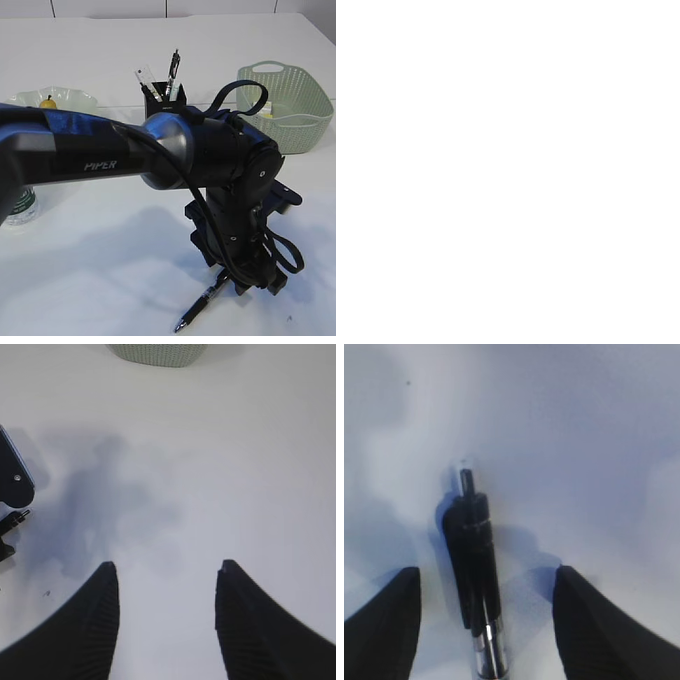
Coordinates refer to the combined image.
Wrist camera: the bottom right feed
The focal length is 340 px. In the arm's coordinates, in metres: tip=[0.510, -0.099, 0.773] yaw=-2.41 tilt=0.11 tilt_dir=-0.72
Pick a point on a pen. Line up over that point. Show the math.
Pen: at (475, 568)
Where the gripper would land: (488, 590)
Gap right in the picture ≈ -0.005 m
Gap up in the picture ≈ 0.011 m
Picture right, in the arm's axes = (cos(yaw), sin(yaw)) = (cos(-2.41), sin(-2.41)) = (-0.744, -0.668)
Picture up, in the arm's axes = (-sin(yaw), cos(yaw)) = (0.668, -0.744)
Move = gap right · picture right + gap up · picture up = -0.005 · (-0.744, -0.668) + 0.011 · (0.668, -0.744) = (0.011, -0.005) m
Goal = tip + move = (0.510, -0.099) + (0.011, -0.005) = (0.521, -0.104) m
Distance to move = √(0.011² + (-0.005)²) = 0.012 m
Lined up before the move (within 0.02 m)? 0.012 < 0.02, so yes
